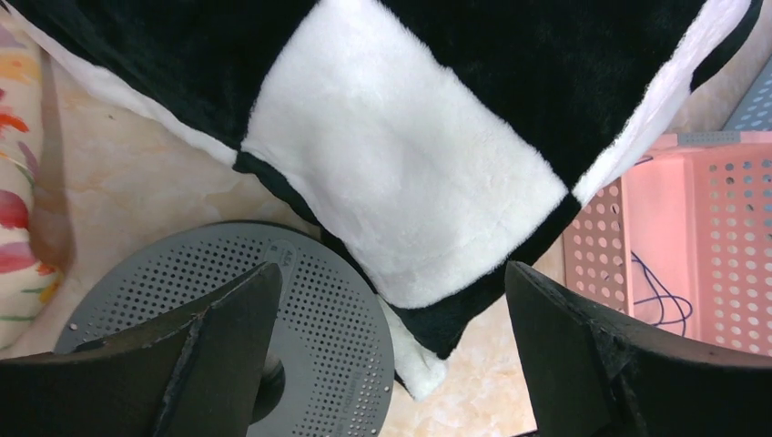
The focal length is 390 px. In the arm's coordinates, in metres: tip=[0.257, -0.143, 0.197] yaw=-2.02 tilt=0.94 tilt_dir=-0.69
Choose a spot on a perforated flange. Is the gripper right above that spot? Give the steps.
Perforated flange: pixel (330, 340)
Going straight down, the gripper lands at: (338, 252)
Offset right in the image ≈ -0.004 m
Offset up in the image ≈ -0.056 m
Image right, in the arm's axes = (cos(yaw), sin(yaw)) = (cos(-2.02), sin(-2.02)) = (-0.434, -0.901)
Image up, in the arm's axes = (-sin(yaw), cos(yaw)) = (0.901, -0.434)
Move = offset right × image right + offset up × image up = -0.004 × (-0.434, -0.901) + (-0.056) × (0.901, -0.434) = (-0.049, 0.028) m
Target = tip + move = (0.257, -0.143) + (-0.049, 0.028) = (0.208, -0.115) m
Distance to move = √((-0.049)² + 0.028²) = 0.056 m
Lined up (within 0.02 m)? 0.056 ≥ 0.02, so no
